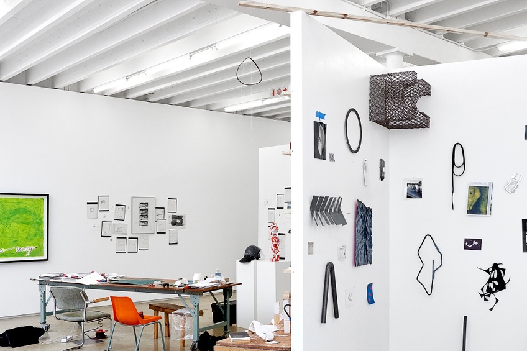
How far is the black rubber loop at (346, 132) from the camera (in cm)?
477.6
